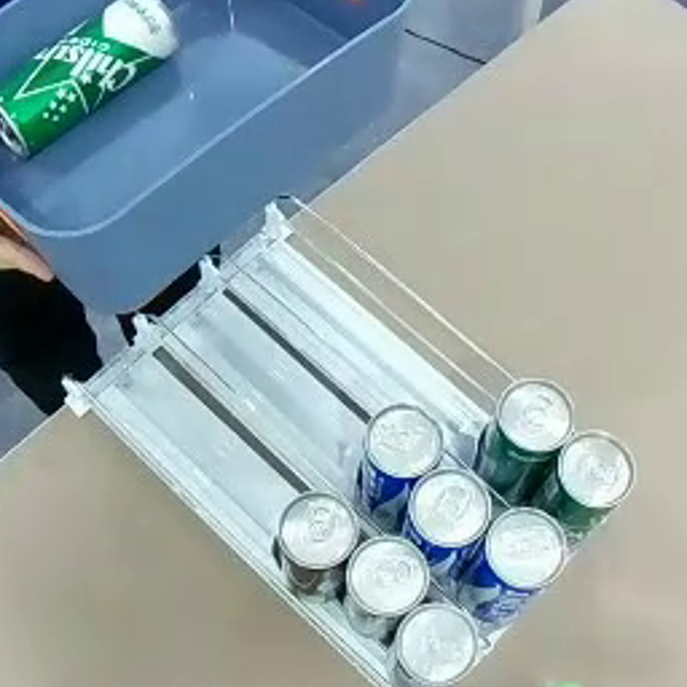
Input: Which half of the picture would contain the green can at [591, 481], left or right, after a flip that keeps the top and bottom edges where they are?
A: right
B: left
Output: B
Input: A point further along the ray from the blue-and-white can at [446, 503] past the green can at [591, 481] lies on which side of the green can at [591, 481], left or right?
A: left
B: right
Output: B
